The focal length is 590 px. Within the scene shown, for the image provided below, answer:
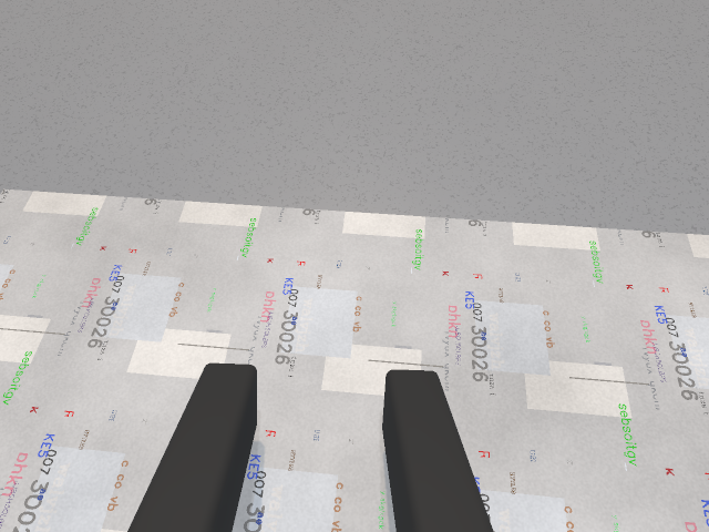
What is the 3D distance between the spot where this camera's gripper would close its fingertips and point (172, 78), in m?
0.167

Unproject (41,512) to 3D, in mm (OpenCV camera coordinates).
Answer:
(-79, 62, 147)

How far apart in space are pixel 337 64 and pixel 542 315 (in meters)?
0.142

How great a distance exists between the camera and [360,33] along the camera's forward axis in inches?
10.53

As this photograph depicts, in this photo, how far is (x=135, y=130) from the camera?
0.231 meters

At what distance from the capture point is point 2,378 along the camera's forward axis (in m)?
0.168

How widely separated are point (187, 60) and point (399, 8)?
0.102 meters

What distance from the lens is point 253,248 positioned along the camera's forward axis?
0.196 metres

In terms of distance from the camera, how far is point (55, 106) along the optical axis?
0.785 ft

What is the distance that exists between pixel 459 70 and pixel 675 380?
150mm

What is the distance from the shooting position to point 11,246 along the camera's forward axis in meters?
0.196

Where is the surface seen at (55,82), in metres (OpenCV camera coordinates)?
(-0.128, -0.079, 0.249)

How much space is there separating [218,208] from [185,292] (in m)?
0.035

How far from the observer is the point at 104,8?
282 millimetres

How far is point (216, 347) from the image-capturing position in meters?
0.174

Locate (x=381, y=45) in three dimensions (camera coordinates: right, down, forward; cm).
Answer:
(1.2, -9.8, 26.2)

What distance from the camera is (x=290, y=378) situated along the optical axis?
0.168m

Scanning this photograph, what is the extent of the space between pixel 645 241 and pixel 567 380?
0.202 ft

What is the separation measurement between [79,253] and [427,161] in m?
0.127
